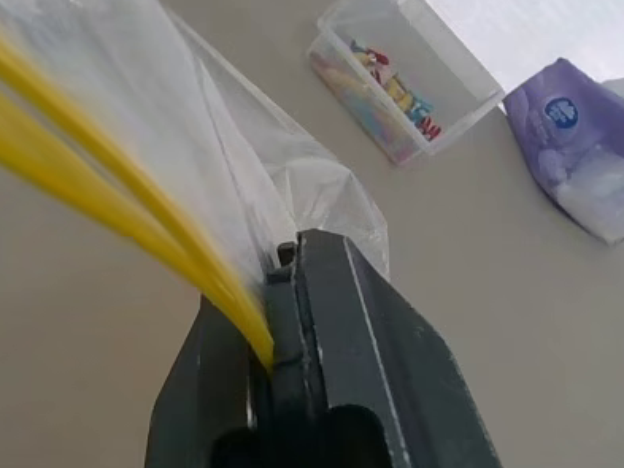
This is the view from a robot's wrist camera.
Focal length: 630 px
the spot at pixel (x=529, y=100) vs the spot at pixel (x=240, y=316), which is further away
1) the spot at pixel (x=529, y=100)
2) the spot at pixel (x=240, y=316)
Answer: 1
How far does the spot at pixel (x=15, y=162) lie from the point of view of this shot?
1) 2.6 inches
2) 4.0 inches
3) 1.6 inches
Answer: 1
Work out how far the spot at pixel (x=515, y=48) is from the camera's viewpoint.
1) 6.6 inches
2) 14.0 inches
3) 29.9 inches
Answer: 3
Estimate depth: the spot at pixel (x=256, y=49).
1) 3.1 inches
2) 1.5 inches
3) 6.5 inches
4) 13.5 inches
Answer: 4
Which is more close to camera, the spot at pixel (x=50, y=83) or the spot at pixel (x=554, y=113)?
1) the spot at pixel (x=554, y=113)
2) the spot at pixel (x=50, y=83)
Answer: 2
